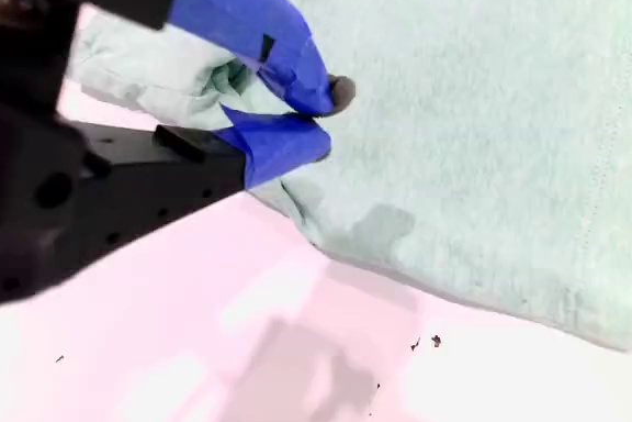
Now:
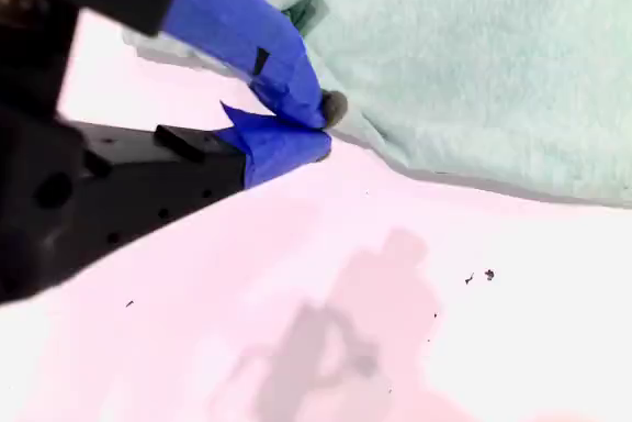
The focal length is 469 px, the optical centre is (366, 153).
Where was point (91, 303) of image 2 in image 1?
[18, 358]
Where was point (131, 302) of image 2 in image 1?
[60, 359]
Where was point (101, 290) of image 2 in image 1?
[30, 344]
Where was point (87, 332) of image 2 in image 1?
[11, 390]
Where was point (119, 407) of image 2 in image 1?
out of view
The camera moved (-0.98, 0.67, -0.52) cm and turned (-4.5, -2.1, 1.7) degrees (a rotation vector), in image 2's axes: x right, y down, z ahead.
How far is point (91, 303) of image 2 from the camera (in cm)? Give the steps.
In image 1: (18, 358)
Lens distortion: too large to triangulate
Estimated depth ≈ 22.3 cm
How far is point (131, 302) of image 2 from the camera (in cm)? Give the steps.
In image 1: (60, 359)
Lens distortion: too large to triangulate
Estimated depth ≈ 21.1 cm
